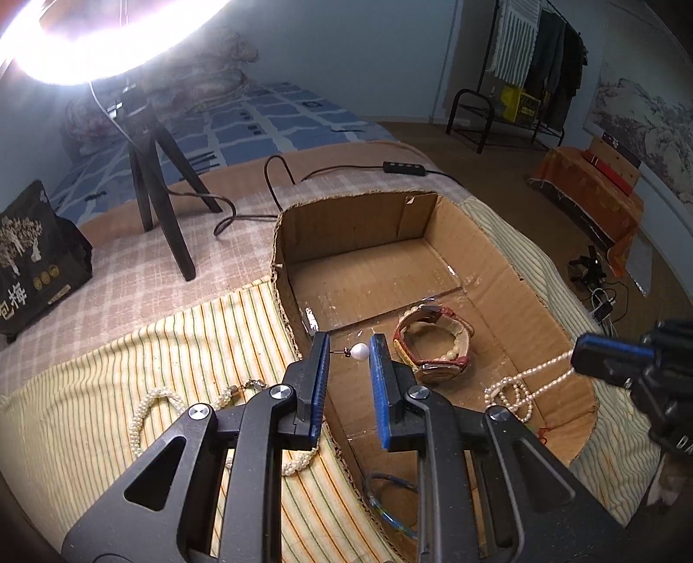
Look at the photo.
<question>Tell me the distance between the spot at pixel (485, 65) and the spot at pixel (440, 152). Report lengths in mm. Answer in JSON.</question>
<answer>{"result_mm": 713}</answer>
<question>Distance, the spot at pixel (467, 133) to the spot at pixel (231, 380)? Report lengths in mm. Answer in JSON.</question>
<answer>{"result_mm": 2063}</answer>
<question>how far away is the spot at pixel (417, 375) from the spot at pixel (388, 422)
Report lengths in mm. Answer in JSON.</question>
<answer>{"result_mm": 112}</answer>
